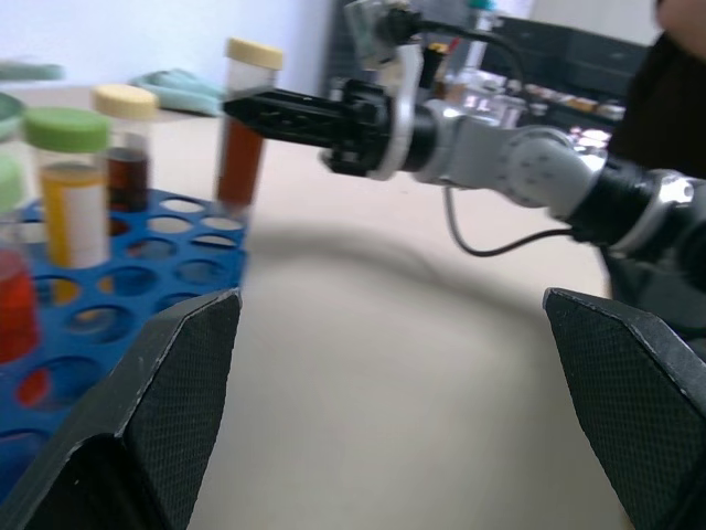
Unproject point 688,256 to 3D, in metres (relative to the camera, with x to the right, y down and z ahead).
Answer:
(0.225, -0.006, 0.288)

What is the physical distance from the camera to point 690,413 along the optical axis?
60 mm

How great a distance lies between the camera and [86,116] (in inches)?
7.79

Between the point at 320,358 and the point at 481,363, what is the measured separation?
11.5 cm

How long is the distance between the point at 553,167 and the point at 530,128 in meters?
0.03

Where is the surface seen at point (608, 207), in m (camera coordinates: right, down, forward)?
(0.177, -0.041, 0.300)

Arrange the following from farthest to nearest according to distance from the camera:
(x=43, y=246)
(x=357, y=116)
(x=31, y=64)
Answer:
(x=31, y=64) > (x=357, y=116) > (x=43, y=246)

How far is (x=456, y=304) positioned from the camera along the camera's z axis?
1.187 ft

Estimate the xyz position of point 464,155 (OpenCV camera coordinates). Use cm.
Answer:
(8.2, -8.1, 32.0)

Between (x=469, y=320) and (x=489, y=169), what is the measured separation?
11.8cm

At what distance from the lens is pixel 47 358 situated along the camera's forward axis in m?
0.17

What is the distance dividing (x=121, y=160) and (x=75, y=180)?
73 mm

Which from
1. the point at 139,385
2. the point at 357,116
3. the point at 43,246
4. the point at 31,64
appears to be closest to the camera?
the point at 139,385

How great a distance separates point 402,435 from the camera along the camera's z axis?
0.23 m

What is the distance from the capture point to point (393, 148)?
296mm

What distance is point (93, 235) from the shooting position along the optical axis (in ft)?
0.70

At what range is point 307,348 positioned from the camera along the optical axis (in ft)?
0.90

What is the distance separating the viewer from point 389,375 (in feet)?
0.88

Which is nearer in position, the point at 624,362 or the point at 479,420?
the point at 624,362

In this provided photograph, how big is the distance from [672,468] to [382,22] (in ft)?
0.93

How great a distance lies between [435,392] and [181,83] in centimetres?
64.4

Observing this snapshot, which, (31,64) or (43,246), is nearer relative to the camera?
(43,246)

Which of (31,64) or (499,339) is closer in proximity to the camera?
(499,339)
